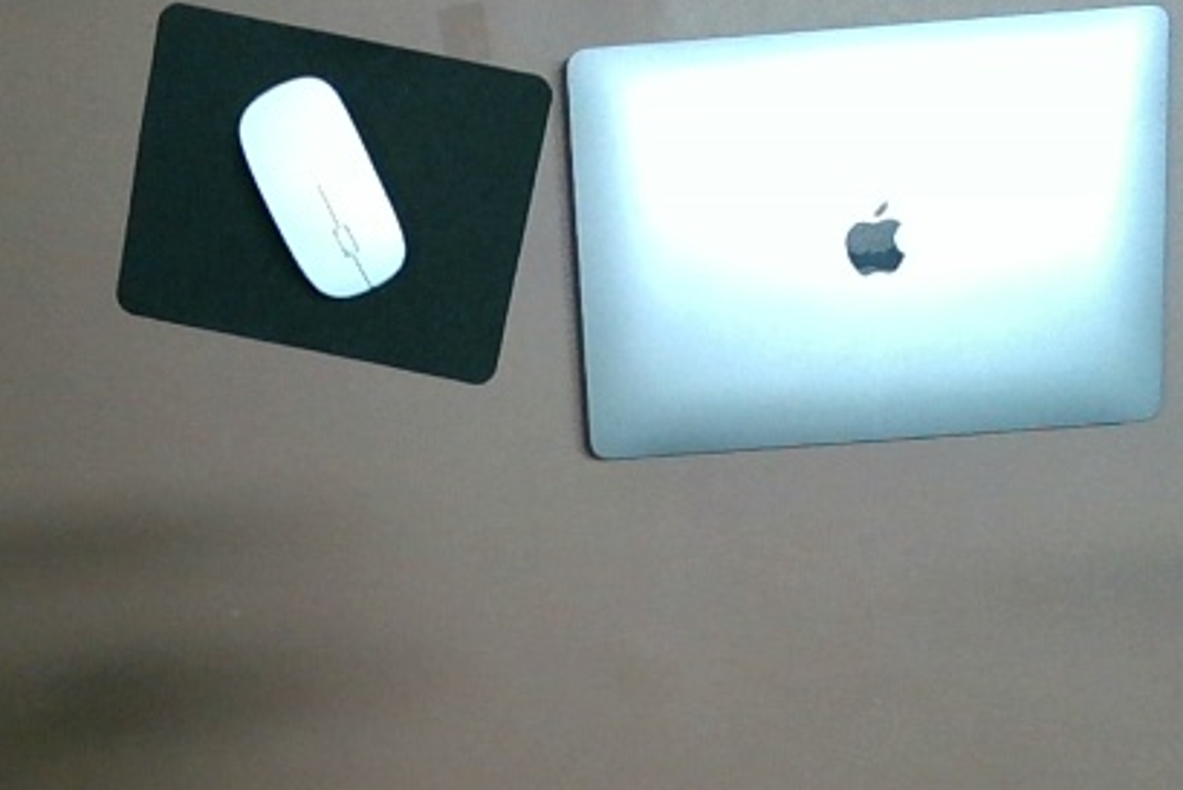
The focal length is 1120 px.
> Not the length, the width: how wide is the laptop? Tell me briefly.
8.2 in or so.
> need width of the white mouse
Tell me briefly.
About 2.2 in across.
> How big is the laptop along its longest side? Tell me briefly.
About 11.9 in.
> Give the depth of the white mouse relative to the camera. Tell me briefly.
Approximately 22.1 in.
> distance the laptop seen at (854, 232) and the white mouse seen at (313, 175)
Tell me briefly.
Close to 10.9 in.
> Where along the depth axis is the laptop, counting from the camera? Tell me briefly.
Roughly 22.7 in from the viewpoint.
> how big is the white mouse lengthwise
Tell me briefly.
It's 4.4 in long.
